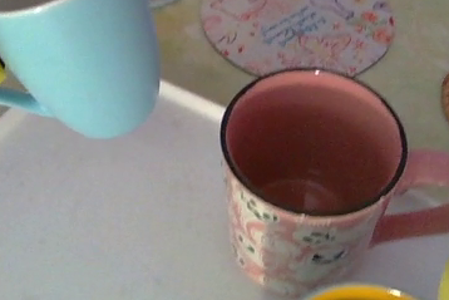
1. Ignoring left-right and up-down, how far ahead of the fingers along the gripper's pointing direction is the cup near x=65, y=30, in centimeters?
Approx. 13.3 centimeters.
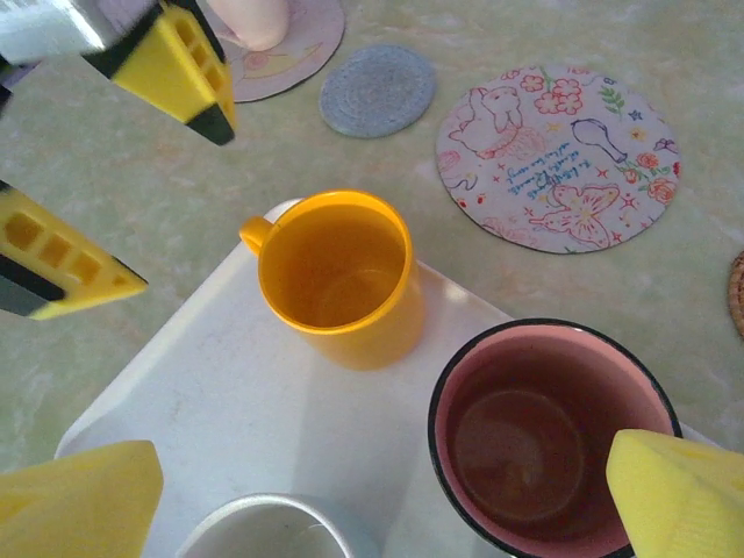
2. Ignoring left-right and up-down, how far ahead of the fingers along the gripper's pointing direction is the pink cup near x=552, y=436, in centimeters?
Approx. 12.9 centimeters.
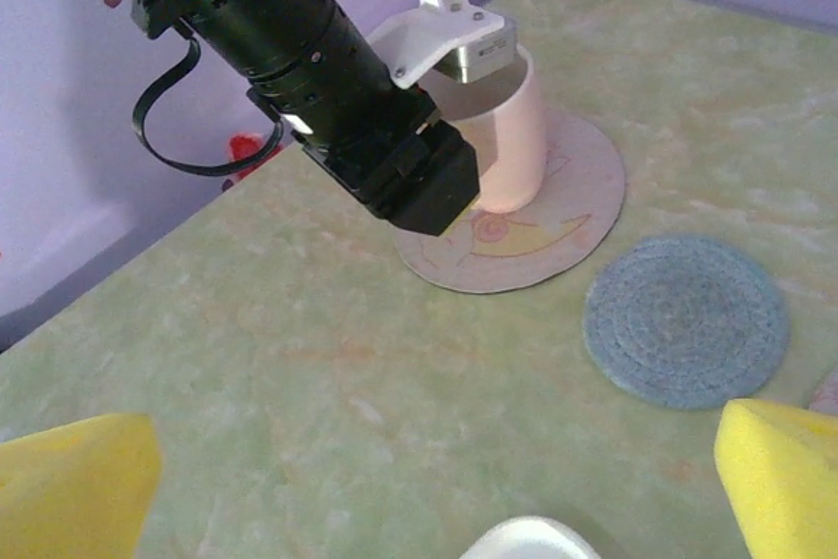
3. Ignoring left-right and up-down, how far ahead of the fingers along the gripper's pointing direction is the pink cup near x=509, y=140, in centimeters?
Approx. 26.1 centimeters.
